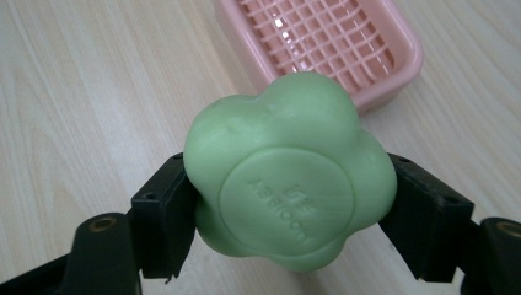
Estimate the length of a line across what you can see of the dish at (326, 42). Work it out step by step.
True span ≈ 9.0 cm
Edge pixels: (251, 56), (422, 56)
Apparent span = 422 − 251 = 171 px
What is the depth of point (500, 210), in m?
0.158
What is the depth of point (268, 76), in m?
0.137
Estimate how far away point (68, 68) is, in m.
0.178
